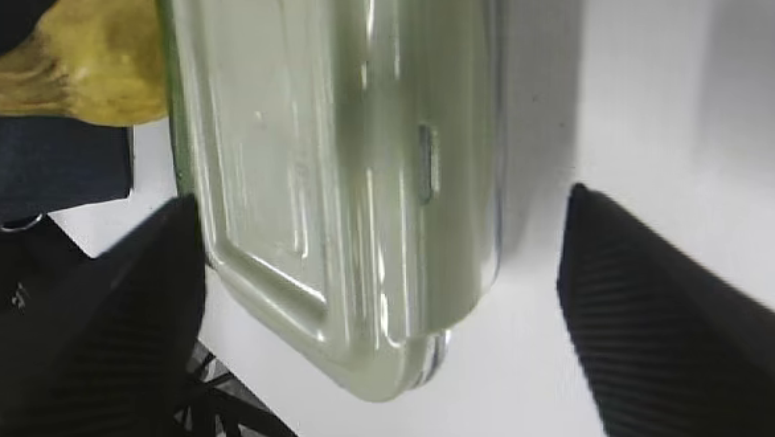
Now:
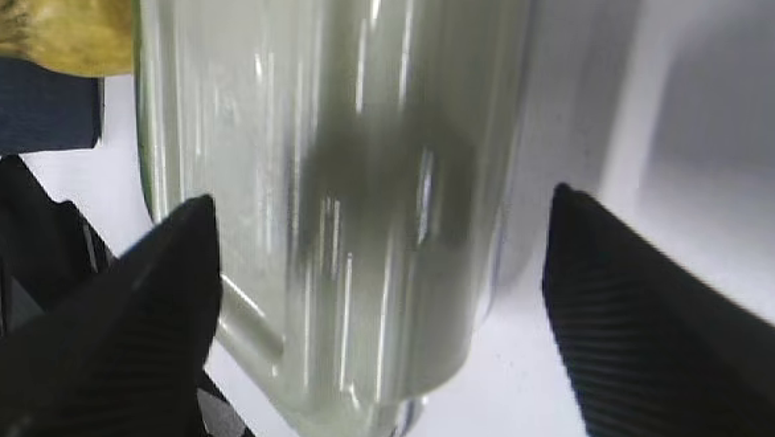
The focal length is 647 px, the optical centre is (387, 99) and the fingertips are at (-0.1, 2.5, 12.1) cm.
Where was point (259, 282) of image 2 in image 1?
[299, 260]
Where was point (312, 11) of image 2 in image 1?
[320, 26]
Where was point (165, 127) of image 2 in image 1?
[206, 147]
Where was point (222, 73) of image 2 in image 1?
[252, 89]
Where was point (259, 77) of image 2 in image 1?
[284, 87]
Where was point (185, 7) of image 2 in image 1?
[216, 41]
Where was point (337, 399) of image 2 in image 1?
[375, 342]
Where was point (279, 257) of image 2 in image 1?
[315, 235]
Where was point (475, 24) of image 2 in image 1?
[448, 22]
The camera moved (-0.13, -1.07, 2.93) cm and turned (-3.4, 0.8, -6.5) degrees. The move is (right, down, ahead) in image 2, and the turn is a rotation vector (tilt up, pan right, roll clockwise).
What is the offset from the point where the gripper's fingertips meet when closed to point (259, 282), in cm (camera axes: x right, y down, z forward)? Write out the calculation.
Match in image 1: (299, 260)
Lens distortion: small
Corrected for the turn = (299, 260) rotated by (3.4, -0.8, 6.5) degrees = (276, 209)
Parallax in y = 209 - 282 = -73 px
Pixels from centre = 209 - 99 = 110 px
Depth = (focal length * move down - pixels from centre * move ahead) / parallax = (647 * (-1.07) - 110 * 2.93) / (-73) = (-692.29 - 322.3) / (-73) = -1014.59 / (-73) = 13.9 cm
Right of the camera = (x - centre x) * depth / focal length = (259 - 387) * 13.9 / 647 = -2.7 cm
Down from the camera = (y - centre y) * depth / focal length = (282 - 99) * 13.9 / 647 = 3.9 cm
Offset = (right, down, depth) - fingertips = (-2.7, 3.9, 13.9) - (-0.1, 2.5, 12.1) = (-2.6, 1.4, 1.8) cm
Would the fingertips close on that exact spot? no
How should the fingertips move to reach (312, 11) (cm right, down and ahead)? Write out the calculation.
Match in image 1: (320, 26)
Lens distortion: small
Corrected for the turn = (320, 26) rotated by (3.4, -0.8, 6.5) degrees = (321, -21)
Parallax in y = -21 - 11 = -32 px
Pixels from centre = -21 - 99 = -120 px
Depth = (focal length * move down - pixels from centre * move ahead) / parallax = (647 * (-1.07) - (-120) * 2.93) / (-32) = (-692.29 - (-351.6)) / (-32) = -340.69 / (-32) = 10.6 cm
Right of the camera = (x - centre x) * depth / focal length = (312 - 387) * 10.6 / 647 = -1.2 cm
Down from the camera = (y - centre y) * depth / focal length = (11 - 99) * 10.6 / 647 = -1.4 cm
Offset = (right, down, depth) - fingertips = (-1.2, -1.4, 10.6) - (-0.1, 2.5, 12.1) = (-1.1, -3.9, -1.5) cm
Would the fingertips close on that exact spot? no
